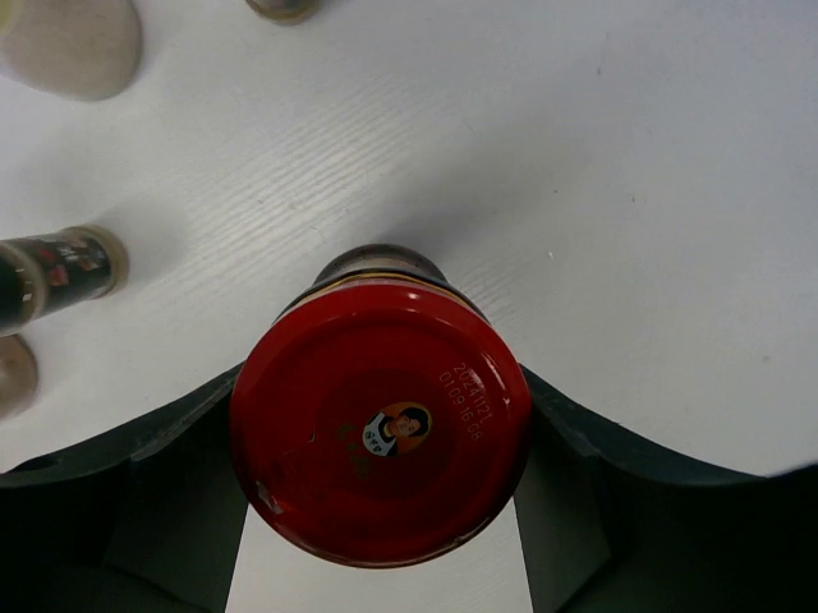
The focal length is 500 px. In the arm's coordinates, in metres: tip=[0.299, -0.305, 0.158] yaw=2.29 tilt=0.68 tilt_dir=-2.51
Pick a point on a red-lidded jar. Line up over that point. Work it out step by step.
Red-lidded jar: at (381, 405)
Spot straight below the gripper: (384, 371)
Offset right in the image ~ -0.002 m
Offset up in the image ~ 0.007 m, ignoring height (the point only appears below the landing spot because of the viewpoint)
Image right, in the arm's axes = (cos(yaw), sin(yaw)) = (cos(2.29), sin(2.29)) = (-0.659, 0.752)
Image up, in the arm's axes = (-sin(yaw), cos(yaw)) = (-0.752, -0.659)
Move = offset right * image right + offset up * image up = -0.002 * (-0.659, 0.752) + 0.007 * (-0.752, -0.659) = (-0.004, -0.006) m
Goal = tip + move = (0.299, -0.305) + (-0.004, -0.006) = (0.295, -0.311) m
Length of the move = sqrt((-0.004)**2 + (-0.006)**2) = 0.007 m
Lined up before moving (within 0.02 m)? 0.007 < 0.02, so yes
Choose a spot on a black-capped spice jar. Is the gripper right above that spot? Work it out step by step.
Black-capped spice jar: at (55, 271)
Spot straight below the gripper: (384, 371)
Offset right in the image ~ -0.142 m
Offset up in the image ~ 0.021 m
Image right, in the arm's axes = (cos(yaw), sin(yaw)) = (cos(2.29), sin(2.29)) = (-0.659, 0.752)
Image up, in the arm's axes = (-sin(yaw), cos(yaw)) = (-0.752, -0.659)
Move = offset right * image right + offset up * image up = -0.142 * (-0.659, 0.752) + 0.021 * (-0.752, -0.659) = (0.078, -0.121) m
Goal = tip + move = (0.299, -0.305) + (0.078, -0.121) = (0.377, -0.426) m
Length of the move = sqrt(0.078**2 + (-0.121)**2) = 0.144 m
Lined up (within 0.02 m)? 0.144 >= 0.02, so no
